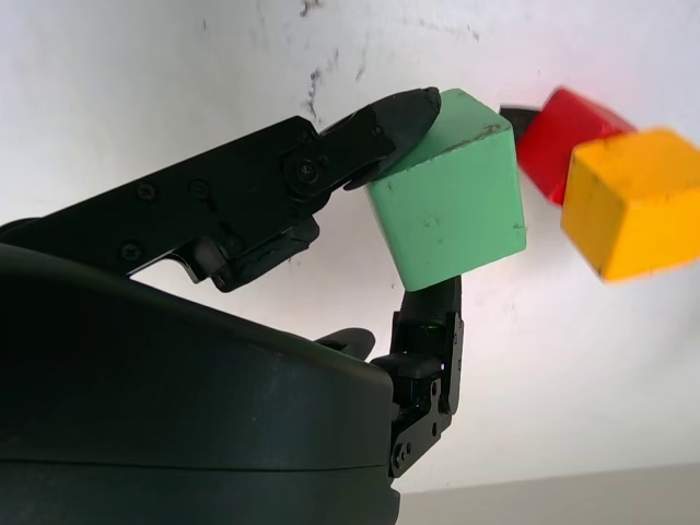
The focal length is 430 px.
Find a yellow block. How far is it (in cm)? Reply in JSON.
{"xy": [630, 216], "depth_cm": 17.4}
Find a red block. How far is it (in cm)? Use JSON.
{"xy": [570, 120], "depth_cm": 21.9}
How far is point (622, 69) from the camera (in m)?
0.232
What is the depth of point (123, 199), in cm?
7.0
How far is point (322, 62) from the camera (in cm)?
21.1
